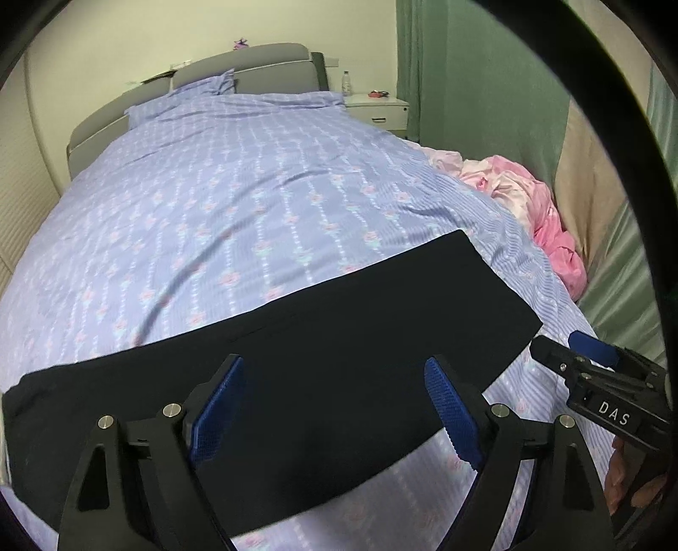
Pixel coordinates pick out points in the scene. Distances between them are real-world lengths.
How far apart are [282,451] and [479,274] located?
31.6 centimetres

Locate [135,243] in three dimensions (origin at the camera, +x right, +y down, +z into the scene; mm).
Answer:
(-369, -84, 379)

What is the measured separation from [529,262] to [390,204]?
0.799 feet

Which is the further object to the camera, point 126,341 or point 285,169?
point 285,169

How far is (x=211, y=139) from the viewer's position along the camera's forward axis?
0.734m

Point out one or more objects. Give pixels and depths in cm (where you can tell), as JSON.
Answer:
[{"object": "white nightstand", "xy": [382, 110], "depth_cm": 136.9}, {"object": "lilac patterned sheet", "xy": [237, 204], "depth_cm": 40.9}, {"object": "grey headboard", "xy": [237, 68]}]

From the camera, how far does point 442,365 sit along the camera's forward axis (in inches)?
4.01

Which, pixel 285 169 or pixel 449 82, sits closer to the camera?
pixel 285 169

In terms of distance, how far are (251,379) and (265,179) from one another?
36.6 cm

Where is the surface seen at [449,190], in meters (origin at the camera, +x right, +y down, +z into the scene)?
(0.209, -0.178, 0.422)

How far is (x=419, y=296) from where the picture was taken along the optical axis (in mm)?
302

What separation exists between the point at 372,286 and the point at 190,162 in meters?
0.650

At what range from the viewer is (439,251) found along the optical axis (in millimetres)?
343

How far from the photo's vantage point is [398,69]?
1.329m

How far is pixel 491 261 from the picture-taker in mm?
328

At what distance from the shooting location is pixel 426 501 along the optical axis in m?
0.166

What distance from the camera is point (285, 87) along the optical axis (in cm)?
111.0

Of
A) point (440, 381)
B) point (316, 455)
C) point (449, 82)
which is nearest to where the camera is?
point (440, 381)
